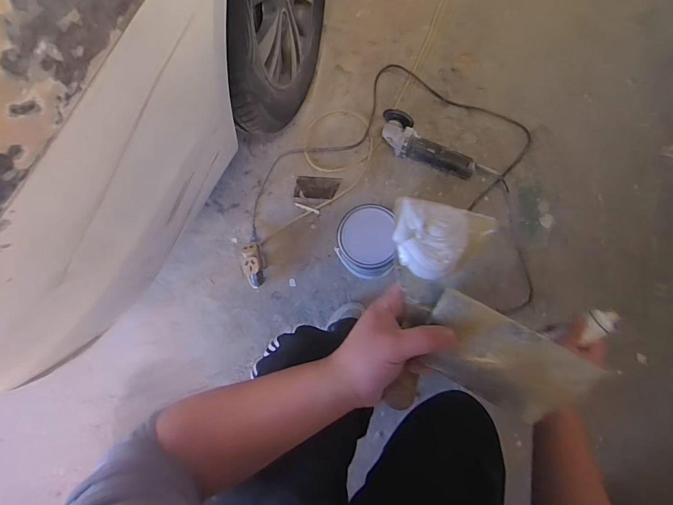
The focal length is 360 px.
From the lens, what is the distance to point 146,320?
1.012m

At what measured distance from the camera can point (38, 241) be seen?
0.415 metres

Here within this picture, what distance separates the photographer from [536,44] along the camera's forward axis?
1140 mm

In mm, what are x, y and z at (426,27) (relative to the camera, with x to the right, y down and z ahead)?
(278, -698, 1118)

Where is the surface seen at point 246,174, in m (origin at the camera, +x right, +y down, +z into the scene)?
(-0.267, -0.230, 1.068)

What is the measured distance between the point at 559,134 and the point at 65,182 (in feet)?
3.794

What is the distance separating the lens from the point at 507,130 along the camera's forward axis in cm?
100.3

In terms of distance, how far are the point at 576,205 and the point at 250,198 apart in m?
0.926

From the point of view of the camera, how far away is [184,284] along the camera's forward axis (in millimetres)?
1011

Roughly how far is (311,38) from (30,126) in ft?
2.885

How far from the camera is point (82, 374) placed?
39.51 inches

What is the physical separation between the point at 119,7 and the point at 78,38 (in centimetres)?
6.1

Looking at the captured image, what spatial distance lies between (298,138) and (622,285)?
95.2 cm

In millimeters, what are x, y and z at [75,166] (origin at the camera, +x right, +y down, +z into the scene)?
(-303, -100, 417)

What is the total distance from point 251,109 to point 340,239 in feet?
1.136

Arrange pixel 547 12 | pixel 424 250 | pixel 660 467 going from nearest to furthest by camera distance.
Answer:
pixel 424 250, pixel 660 467, pixel 547 12

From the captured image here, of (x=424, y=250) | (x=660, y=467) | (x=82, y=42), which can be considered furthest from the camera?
(x=660, y=467)

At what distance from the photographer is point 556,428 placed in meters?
0.509

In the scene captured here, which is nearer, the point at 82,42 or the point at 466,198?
the point at 82,42

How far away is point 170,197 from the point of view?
1.929 feet

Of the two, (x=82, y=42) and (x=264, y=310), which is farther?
(x=264, y=310)

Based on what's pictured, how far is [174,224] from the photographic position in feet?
2.072
